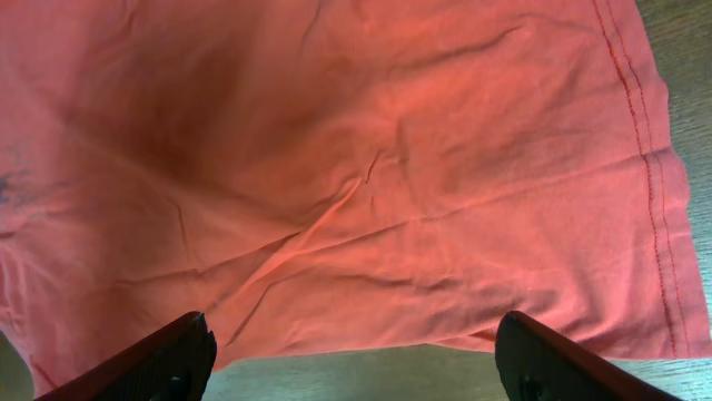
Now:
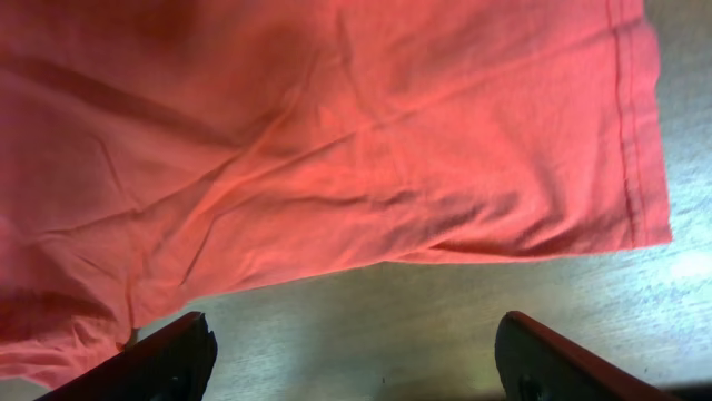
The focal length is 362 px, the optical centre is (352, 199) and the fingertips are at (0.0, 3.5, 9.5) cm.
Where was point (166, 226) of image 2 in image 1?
[223, 288]
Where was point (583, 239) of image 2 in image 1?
[621, 343]
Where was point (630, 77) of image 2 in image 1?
[662, 197]
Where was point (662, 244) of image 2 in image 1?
[704, 357]
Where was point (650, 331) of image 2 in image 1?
out of view
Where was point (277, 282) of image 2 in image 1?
[320, 352]
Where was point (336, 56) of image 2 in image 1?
[395, 156]
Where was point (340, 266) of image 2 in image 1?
[382, 344]
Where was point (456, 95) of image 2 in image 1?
[500, 199]
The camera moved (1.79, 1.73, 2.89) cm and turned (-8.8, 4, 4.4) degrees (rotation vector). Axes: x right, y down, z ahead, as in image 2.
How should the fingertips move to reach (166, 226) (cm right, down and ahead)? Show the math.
In image 1: (223, 288)
Lens distortion: small
With the camera's turn undone = (223, 288) rotated by (8.8, -4, -4.4) degrees = (203, 243)
Parallax in x = 203 - 166 = 37 px
Pixels from centre = 203 - 352 = -149 px
Depth = (focal length * move right - pixels from centre * move ahead) / parallax = (362 * 1.79 - (-149) * 2.89) / 37 = (647.98 - (-430.61)) / 37 = 1078.59 / 37 = 29.2 cm
Right of the camera ~ -15.2 cm
Down from the camera ~ 2.2 cm
From the fingertips = (right, down, depth) - fingertips = (-15.2, 2.2, 29.2) - (0.0, 3.5, 9.5) = (-15.2, -1.3, 19.7) cm
Between the fingers? no
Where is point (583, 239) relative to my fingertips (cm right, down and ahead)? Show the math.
In image 1: (621, 343)
Lens distortion: small, but the point shifts too little to triangulate reliably
Depth by eye ~ 20.7 cm
Right of the camera = (x - centre x) * depth / focal length = (583 - 352) * 20.7 / 362 = 13.2 cm
Down from the camera = (y - centre y) * depth / focal length = (239 - 199) * 20.7 / 362 = 2.3 cm
From the fingertips = (right, down, depth) - fingertips = (13.2, 2.3, 20.7) - (0.0, 3.5, 9.5) = (13.2, -1.2, 11.2) cm
Between the fingers? no
